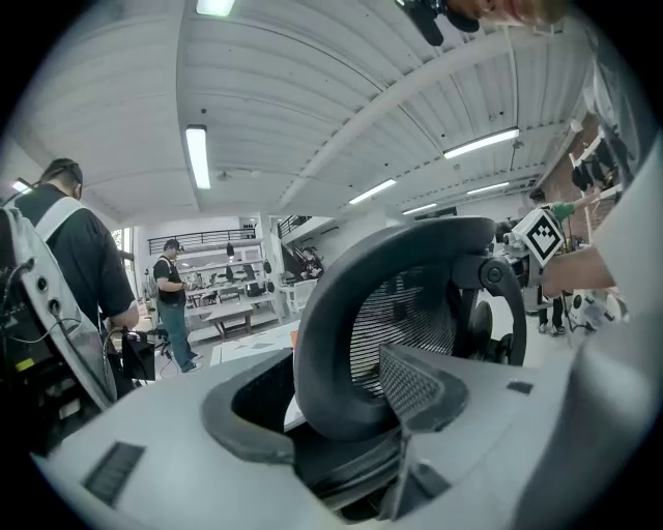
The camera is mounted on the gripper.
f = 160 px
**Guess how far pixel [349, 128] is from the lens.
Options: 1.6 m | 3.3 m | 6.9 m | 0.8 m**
1.6 m

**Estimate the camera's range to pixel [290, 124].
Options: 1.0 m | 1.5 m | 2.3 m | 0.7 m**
1.5 m

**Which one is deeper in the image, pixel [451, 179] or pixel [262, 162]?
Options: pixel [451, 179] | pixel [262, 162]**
pixel [451, 179]

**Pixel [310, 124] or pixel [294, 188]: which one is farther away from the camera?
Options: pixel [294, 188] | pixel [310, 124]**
pixel [294, 188]

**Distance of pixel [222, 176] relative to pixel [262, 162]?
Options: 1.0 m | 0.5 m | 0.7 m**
0.7 m

